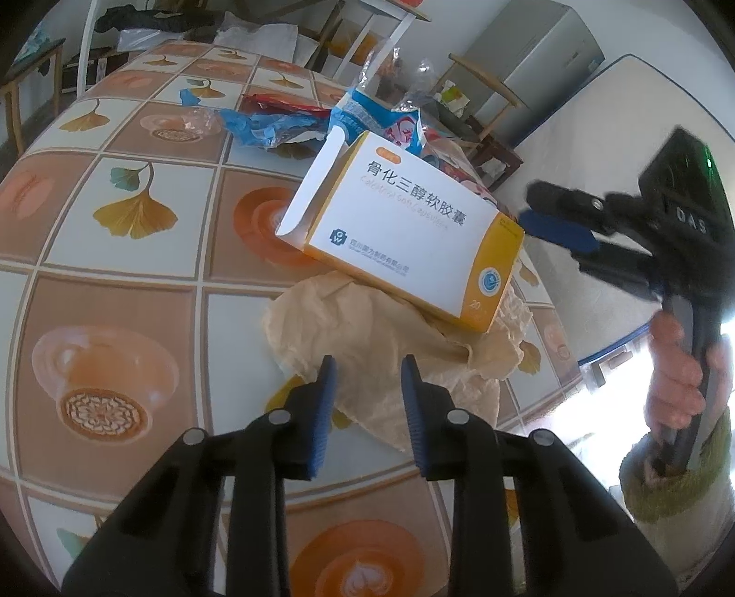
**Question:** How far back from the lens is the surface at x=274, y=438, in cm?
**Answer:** It's about 6.7cm away.

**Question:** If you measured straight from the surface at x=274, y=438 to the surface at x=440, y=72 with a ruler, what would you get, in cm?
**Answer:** About 255.0cm.

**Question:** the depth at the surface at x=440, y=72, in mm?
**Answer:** 1709mm or so.

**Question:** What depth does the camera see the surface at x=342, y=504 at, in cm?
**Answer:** Close to 9.7cm.

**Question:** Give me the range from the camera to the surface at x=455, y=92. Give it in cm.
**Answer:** Somewhere near 153.5cm.

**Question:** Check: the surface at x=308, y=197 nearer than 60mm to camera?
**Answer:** no

